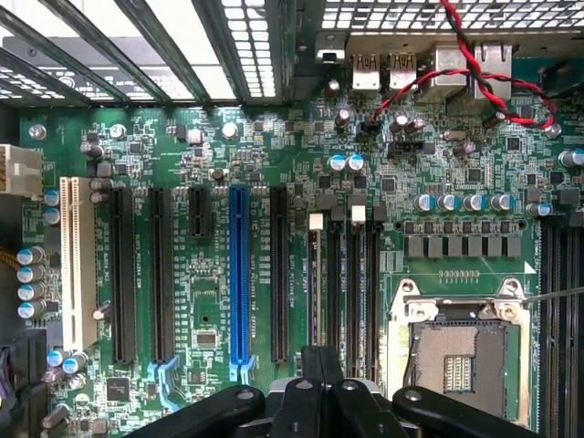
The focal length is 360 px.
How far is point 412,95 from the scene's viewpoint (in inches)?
7.42

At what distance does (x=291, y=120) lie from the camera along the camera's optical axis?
0.189 meters

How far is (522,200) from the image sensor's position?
0.626 ft

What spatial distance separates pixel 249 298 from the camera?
19.1 centimetres

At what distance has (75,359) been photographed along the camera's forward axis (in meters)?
0.183

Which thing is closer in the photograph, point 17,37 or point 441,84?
point 17,37

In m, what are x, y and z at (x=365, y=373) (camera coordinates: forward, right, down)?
(0.191, 0.040, 0.080)

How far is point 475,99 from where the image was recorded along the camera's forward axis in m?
0.162

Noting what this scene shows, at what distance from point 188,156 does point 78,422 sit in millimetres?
155

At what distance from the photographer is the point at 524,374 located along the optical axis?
0.192m

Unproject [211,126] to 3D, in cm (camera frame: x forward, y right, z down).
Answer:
(18.9, -4.2, -5.1)

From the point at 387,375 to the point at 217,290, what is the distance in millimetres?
101

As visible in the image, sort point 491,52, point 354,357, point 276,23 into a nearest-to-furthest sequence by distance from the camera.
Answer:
point 276,23
point 491,52
point 354,357

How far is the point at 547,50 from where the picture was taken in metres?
0.167

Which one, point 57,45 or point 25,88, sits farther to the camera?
point 25,88

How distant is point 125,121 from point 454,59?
16.5 cm

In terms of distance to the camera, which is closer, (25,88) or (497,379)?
(25,88)

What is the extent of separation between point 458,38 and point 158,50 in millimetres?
98

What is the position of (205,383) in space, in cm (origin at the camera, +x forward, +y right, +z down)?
(19.2, -4.6, 8.6)

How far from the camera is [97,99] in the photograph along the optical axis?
0.181 m

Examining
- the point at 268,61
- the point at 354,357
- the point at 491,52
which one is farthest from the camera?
the point at 354,357

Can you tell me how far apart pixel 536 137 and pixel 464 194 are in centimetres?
5.0

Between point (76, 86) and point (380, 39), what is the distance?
0.138 m
